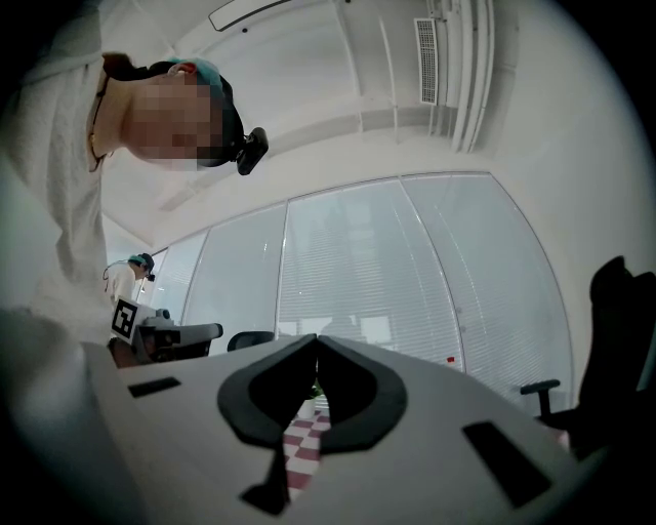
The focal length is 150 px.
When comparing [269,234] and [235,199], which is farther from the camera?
[235,199]

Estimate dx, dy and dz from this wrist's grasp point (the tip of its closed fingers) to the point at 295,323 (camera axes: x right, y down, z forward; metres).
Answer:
(-0.168, 0.331, 0.817)

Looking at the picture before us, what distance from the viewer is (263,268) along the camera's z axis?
1.157 metres

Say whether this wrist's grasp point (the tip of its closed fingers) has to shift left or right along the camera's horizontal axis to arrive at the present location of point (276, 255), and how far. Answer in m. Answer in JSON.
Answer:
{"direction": "left", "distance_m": 0.364}

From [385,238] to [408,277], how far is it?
0.310 metres

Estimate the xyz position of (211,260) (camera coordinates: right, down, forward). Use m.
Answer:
(-1.128, -0.013, 1.364)

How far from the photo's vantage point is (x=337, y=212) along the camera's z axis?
4.037 ft

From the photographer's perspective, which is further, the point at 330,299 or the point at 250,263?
the point at 250,263

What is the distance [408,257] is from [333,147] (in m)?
1.701

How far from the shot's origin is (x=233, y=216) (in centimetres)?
156.9

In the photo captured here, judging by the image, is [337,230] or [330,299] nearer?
[330,299]

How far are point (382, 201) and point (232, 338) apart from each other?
57.77 inches

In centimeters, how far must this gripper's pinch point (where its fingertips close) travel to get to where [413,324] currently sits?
87.8

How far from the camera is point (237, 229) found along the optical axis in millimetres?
1464

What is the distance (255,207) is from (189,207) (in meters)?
1.879

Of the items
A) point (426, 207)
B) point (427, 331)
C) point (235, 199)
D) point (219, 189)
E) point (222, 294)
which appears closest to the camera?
point (427, 331)

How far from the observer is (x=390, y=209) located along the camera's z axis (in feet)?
3.676

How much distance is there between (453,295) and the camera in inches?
29.45

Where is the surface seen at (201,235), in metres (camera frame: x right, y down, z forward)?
(-1.528, -0.337, 1.630)

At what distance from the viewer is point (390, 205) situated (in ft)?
3.732

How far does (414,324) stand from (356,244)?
0.628 metres

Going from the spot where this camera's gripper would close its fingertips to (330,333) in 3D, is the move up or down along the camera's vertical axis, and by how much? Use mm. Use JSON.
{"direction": "down", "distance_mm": 362}

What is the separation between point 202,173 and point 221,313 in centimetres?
236.8

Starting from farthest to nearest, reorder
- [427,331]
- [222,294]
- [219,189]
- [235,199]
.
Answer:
[219,189], [235,199], [222,294], [427,331]

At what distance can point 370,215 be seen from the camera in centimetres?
113.8

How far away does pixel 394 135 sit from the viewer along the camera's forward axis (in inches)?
61.77

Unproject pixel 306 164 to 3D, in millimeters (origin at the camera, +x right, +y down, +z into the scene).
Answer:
(-200, -1166, 1665)
